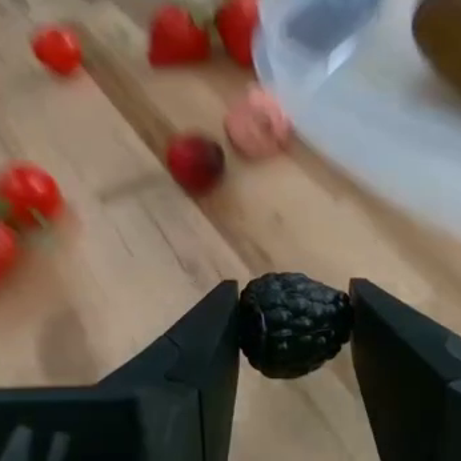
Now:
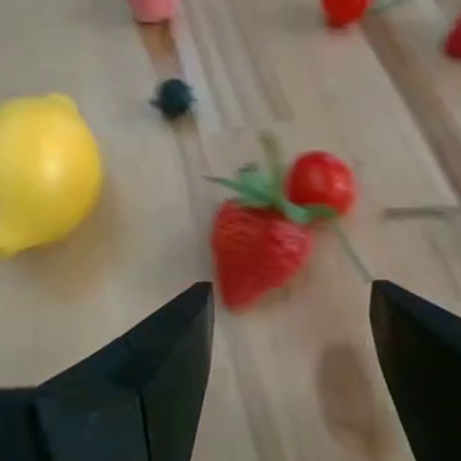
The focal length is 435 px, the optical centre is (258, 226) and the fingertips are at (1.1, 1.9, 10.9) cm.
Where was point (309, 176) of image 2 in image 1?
[11, 187]
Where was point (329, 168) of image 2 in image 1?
[25, 175]
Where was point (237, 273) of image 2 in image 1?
out of view
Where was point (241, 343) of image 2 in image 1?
out of view
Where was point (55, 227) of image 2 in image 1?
out of view
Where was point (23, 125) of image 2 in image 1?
out of view
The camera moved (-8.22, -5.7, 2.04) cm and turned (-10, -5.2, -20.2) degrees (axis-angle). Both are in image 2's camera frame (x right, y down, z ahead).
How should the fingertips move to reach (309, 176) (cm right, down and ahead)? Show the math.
Same point in image 1: (11, 187)
Lens distortion: small
Corrected for the turn = (11, 187) rotated by (10, 5.2, 20.2) degrees = (91, 36)
Shift in x = 91 - 309 = -218 px
Pixels from centre = 91 - 258 = -167 px
Depth = (focal length * move right - pixels from centre * move ahead) / shift = (435 * (-8.22) - (-167) * 2.04) / (-218) = (-3575.7 - (-340.68)) / (-218) = -3235.02 / (-218) = 14.8 cm
Right of the camera = (x - centre x) * depth / focal length = (309 - 258) * 14.8 / 435 = 1.7 cm
Down from the camera = (y - centre y) * depth / focal length = (176 - 226) * 14.8 / 435 = -1.7 cm
From the fingertips = (right, down, depth) - fingertips = (1.7, -1.7, 14.8) - (1.1, 1.9, 10.9) = (0.6, -3.6, 3.9) cm
Between the fingers? no
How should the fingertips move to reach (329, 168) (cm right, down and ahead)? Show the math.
Same point in image 1: (25, 175)
Lens distortion: small
Corrected for the turn = (25, 175) rotated by (10, 5.2, 20.2) degrees = (107, 28)
Shift in x = 107 - 329 = -222 px
Pixels from centre = 107 - 258 = -151 px
Depth = (focal length * move right - pixels from centre * move ahead) / shift = (435 * (-8.22) - (-151) * 2.04) / (-222) = (-3575.7 - (-308.04)) / (-222) = -3267.66 / (-222) = 14.7 cm
Right of the camera = (x - centre x) * depth / focal length = (329 - 258) * 14.7 / 435 = 2.4 cm
Down from the camera = (y - centre y) * depth / focal length = (168 - 226) * 14.7 / 435 = -2.0 cm
From the fingertips = (right, down, depth) - fingertips = (2.4, -2.0, 14.7) - (1.1, 1.9, 10.9) = (1.3, -3.9, 3.8) cm
Between the fingers? no
